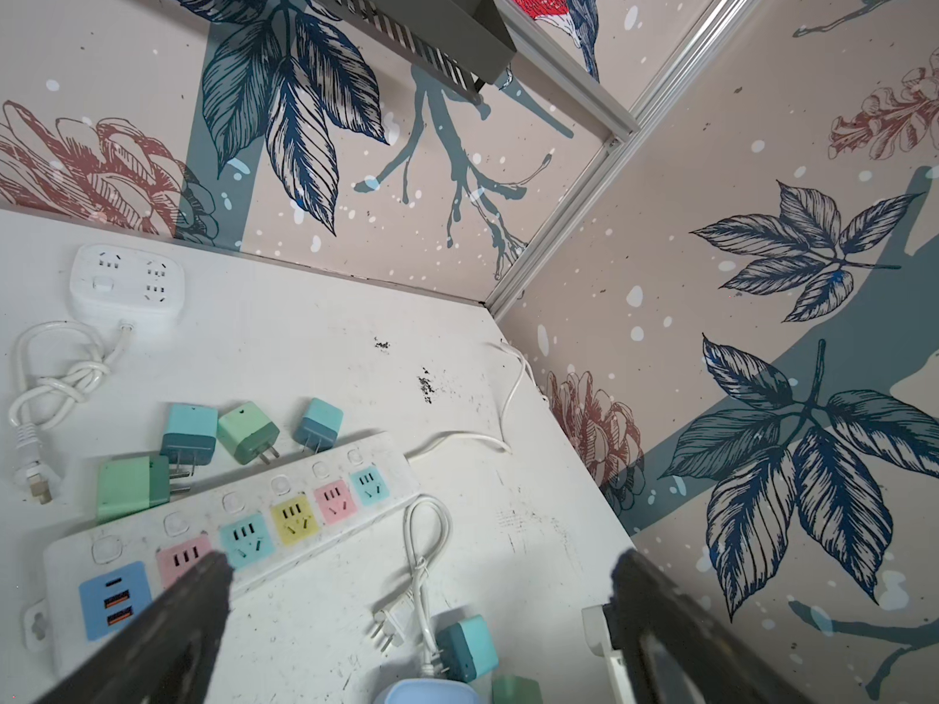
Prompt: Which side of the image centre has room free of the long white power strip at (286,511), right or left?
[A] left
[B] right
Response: [B]

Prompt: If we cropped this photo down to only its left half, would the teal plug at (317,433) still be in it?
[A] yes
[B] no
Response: [A]

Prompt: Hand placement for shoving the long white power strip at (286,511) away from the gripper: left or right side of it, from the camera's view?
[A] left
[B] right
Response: [B]

